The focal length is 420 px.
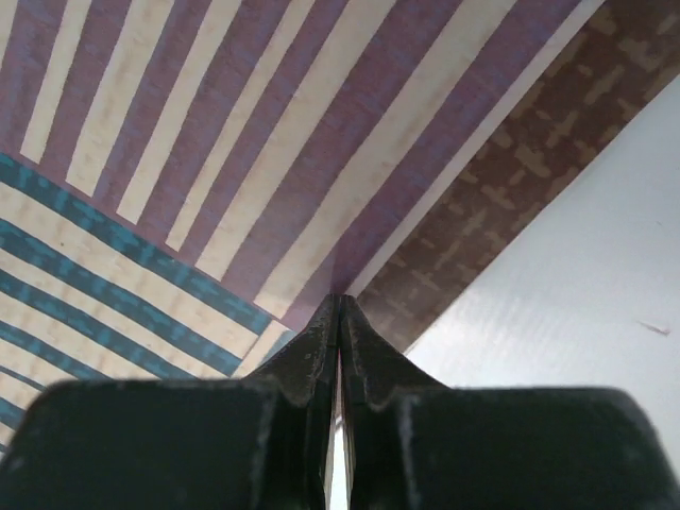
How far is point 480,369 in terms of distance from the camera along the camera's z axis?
0.159 meters

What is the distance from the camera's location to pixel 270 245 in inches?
5.74

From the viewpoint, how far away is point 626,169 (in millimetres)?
123

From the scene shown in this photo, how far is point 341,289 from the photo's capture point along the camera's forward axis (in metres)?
0.150

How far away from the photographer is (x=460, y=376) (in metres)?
0.162

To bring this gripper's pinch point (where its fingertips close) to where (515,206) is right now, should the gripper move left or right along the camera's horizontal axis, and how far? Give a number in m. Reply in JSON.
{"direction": "right", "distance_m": 0.057}

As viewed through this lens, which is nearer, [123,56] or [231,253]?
[123,56]

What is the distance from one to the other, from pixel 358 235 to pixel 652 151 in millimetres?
91

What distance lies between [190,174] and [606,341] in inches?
6.20

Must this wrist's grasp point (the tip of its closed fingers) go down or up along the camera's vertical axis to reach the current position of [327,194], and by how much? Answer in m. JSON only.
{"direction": "up", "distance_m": 0.036}

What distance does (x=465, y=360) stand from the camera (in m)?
0.158

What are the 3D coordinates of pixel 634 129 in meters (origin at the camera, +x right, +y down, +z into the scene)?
(0.084, -0.036, 0.119)

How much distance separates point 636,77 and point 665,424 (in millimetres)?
134

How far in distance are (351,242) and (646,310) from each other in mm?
105

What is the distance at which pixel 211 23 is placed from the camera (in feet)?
0.387

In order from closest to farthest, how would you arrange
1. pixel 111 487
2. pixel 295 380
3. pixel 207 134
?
pixel 111 487
pixel 295 380
pixel 207 134

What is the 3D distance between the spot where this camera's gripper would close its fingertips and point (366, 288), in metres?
0.011

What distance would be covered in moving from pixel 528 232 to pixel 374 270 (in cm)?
5.2

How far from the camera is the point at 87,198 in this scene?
0.145 m

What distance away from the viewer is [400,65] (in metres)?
0.118

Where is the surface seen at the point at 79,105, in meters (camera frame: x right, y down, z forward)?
(-0.085, -0.048, 0.131)

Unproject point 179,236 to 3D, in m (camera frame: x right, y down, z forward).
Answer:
(-0.059, -0.007, 0.148)

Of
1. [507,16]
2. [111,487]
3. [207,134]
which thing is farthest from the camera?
[207,134]

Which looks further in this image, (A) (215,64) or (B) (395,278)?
(B) (395,278)

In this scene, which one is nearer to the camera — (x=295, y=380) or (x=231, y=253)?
(x=295, y=380)

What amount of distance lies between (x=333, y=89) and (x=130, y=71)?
63 mm

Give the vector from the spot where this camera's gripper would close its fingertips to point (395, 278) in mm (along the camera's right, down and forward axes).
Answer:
(20, -8, -3)
